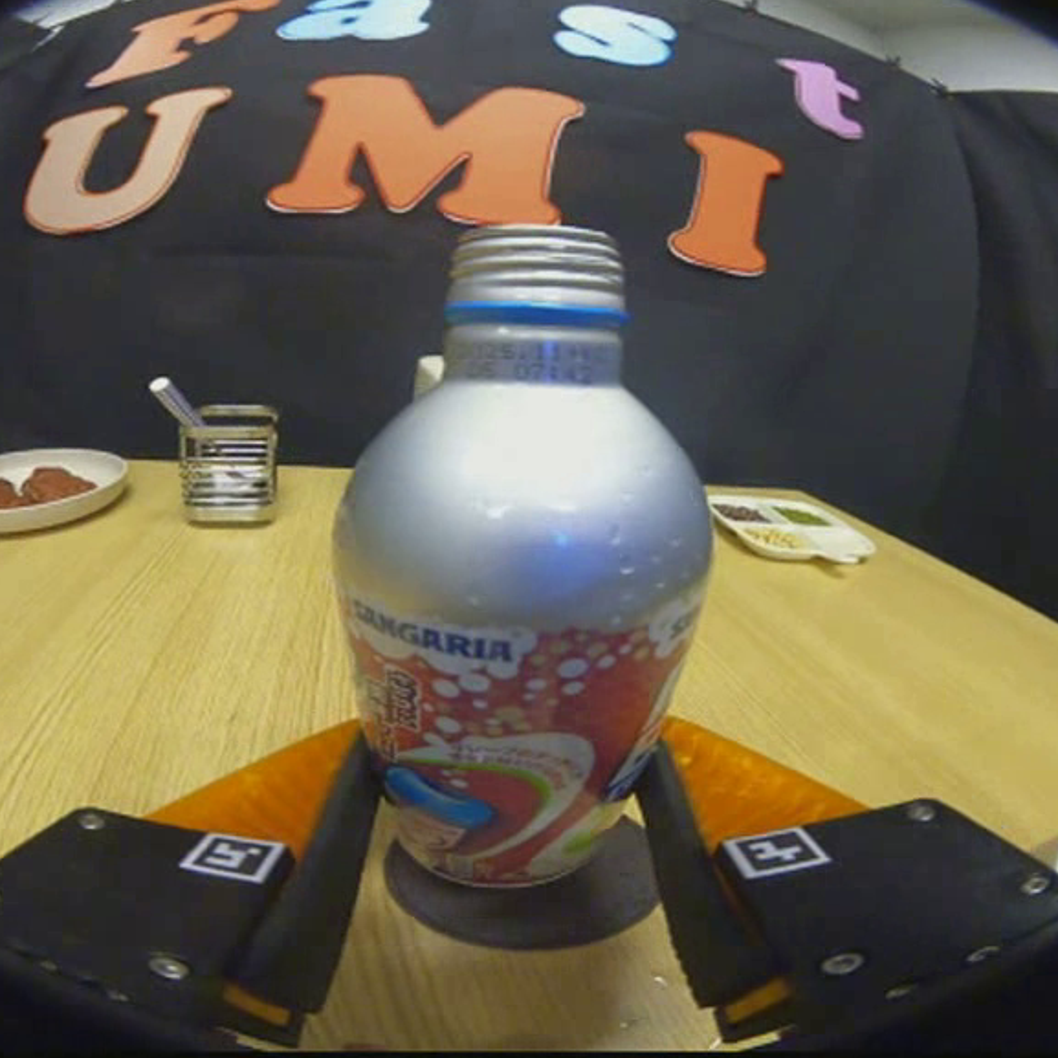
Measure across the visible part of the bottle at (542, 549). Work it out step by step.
True size ≈ 6.1 cm
Edges: (338, 585), (711, 520)
Size in the image = √((711 − 338)² + (585 − 520)²) = 379 px
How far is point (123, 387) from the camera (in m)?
0.68
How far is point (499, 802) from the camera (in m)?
0.10
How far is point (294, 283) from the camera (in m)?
0.65
